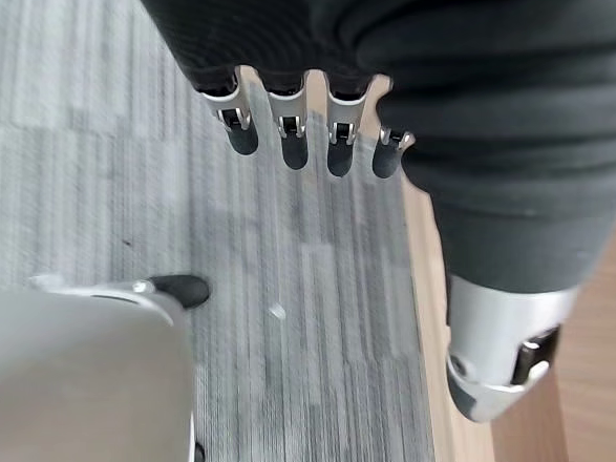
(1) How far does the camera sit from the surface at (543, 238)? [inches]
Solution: 2.4 in
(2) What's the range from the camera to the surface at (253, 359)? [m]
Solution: 0.593 m
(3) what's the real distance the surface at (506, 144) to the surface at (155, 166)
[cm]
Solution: 63.6 cm
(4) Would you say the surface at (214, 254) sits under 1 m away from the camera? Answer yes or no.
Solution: yes
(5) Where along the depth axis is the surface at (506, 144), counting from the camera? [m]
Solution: 0.057 m
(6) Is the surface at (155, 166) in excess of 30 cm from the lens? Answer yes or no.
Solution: yes
